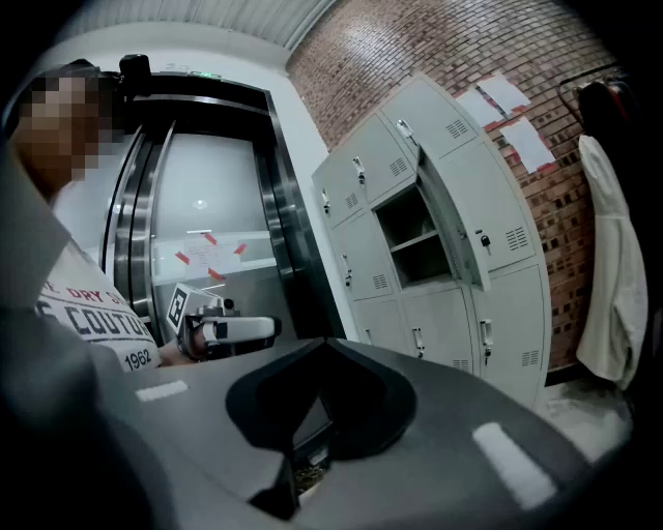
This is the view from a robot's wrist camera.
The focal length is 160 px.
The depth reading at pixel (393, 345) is 72.4 cm.
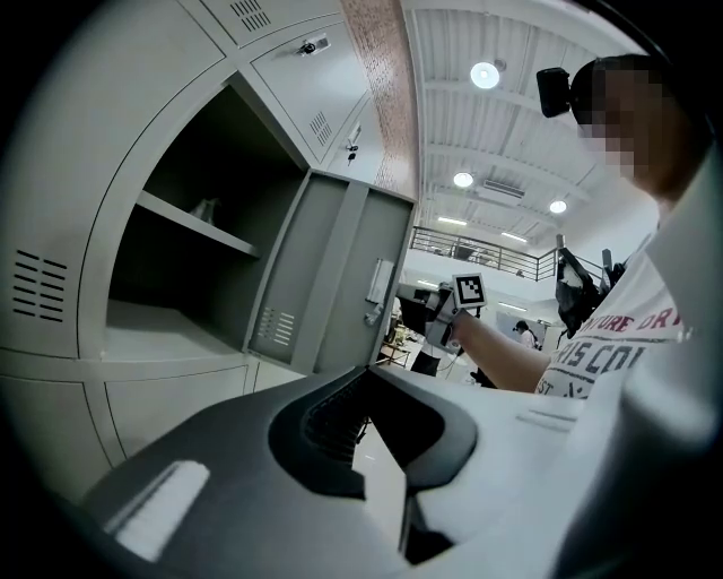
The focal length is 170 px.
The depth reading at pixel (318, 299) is 32.0 cm.
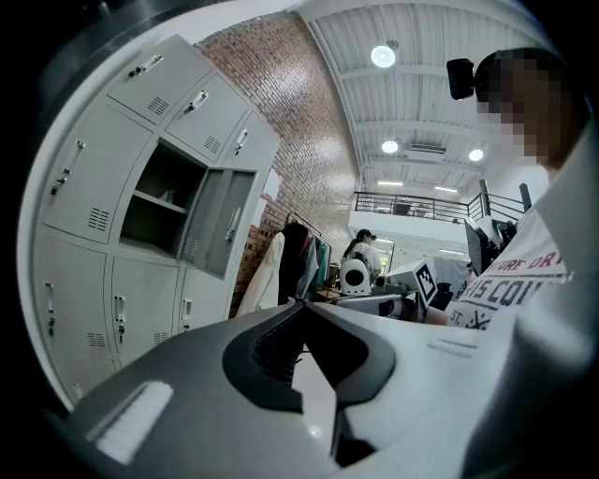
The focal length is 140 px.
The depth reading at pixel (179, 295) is 47.5 cm.
